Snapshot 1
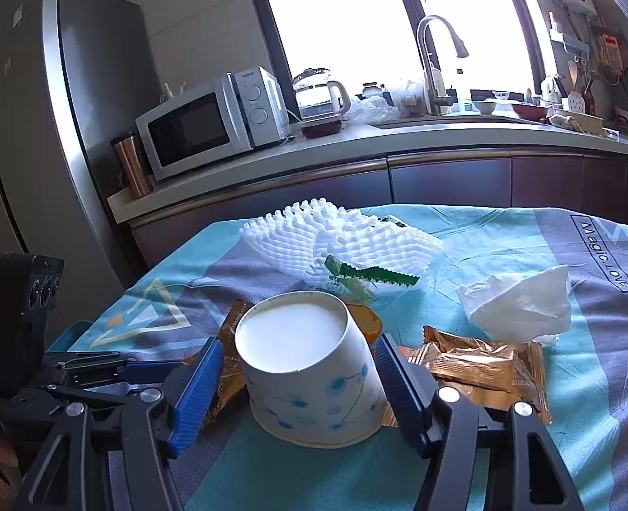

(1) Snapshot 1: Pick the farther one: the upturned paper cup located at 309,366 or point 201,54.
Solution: Point 201,54 lies farther out.
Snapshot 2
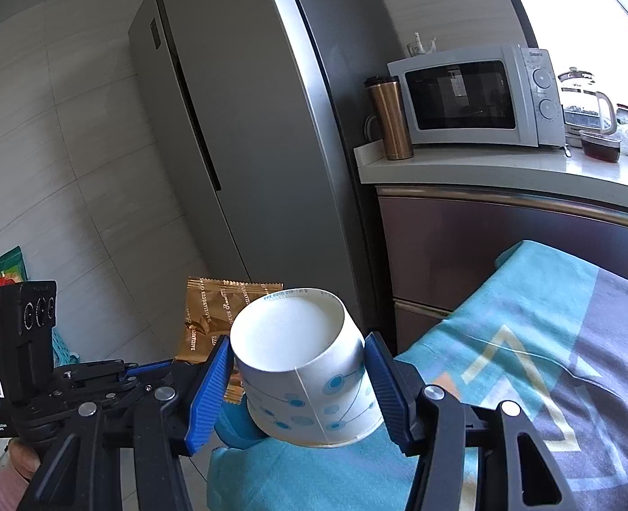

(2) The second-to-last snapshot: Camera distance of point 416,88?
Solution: 0.835m.
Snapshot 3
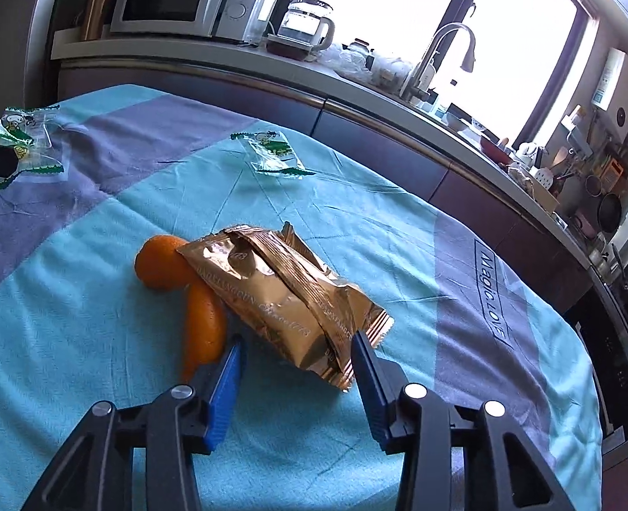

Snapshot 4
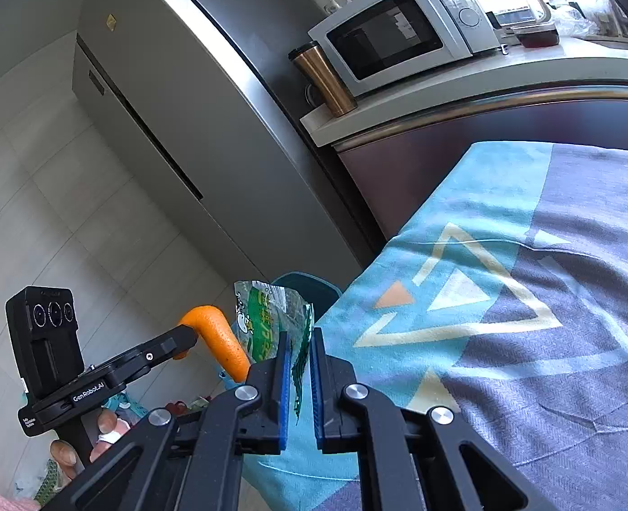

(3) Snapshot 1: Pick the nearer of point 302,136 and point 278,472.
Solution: That would be point 278,472.
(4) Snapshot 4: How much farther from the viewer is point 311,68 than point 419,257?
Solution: Around 0.307m, I think.
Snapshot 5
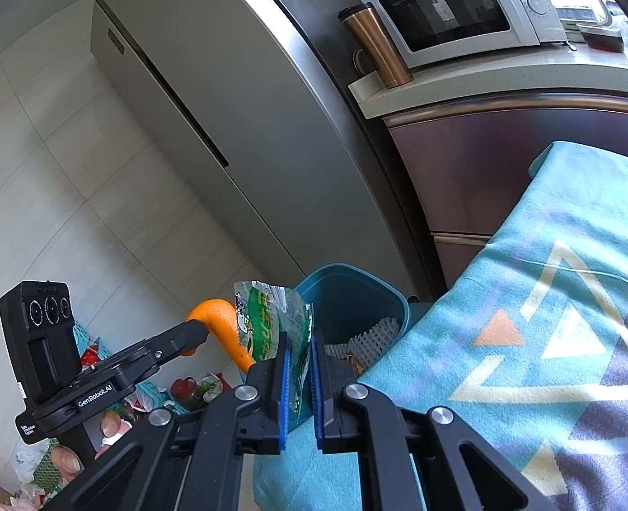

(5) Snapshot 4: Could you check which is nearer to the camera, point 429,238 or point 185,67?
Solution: That's point 429,238.
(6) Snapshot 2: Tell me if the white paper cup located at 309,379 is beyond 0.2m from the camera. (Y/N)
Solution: N
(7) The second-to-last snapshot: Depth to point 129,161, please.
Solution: About 0.981m from the camera.
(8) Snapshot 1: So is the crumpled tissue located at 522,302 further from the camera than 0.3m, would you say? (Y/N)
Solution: N
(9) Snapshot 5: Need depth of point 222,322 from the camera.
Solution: I'd estimate 0.188m.
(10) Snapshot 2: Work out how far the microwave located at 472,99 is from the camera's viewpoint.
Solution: 0.508m, roughly.
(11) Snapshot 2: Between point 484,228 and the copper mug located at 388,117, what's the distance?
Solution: Just about 0.315m.
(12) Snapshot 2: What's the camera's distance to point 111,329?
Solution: The camera is 0.961m from point 111,329.
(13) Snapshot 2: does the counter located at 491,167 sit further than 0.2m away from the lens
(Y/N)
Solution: Y
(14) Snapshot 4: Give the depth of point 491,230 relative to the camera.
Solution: It's roughly 0.200m from the lens.
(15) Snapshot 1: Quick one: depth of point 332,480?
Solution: Roughly 0.111m.
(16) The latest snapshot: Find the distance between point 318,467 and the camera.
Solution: Close to 0.136m.
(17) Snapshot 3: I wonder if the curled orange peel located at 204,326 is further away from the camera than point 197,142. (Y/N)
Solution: N
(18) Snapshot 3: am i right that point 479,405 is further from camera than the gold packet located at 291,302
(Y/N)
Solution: Y
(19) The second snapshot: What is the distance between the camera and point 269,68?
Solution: Somewhere near 0.508m.
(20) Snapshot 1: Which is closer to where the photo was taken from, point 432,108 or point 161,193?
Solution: Should be point 161,193.
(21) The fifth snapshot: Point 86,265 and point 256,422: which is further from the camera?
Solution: Looks like point 86,265.
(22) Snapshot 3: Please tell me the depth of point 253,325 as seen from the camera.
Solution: 0.111m from the camera.
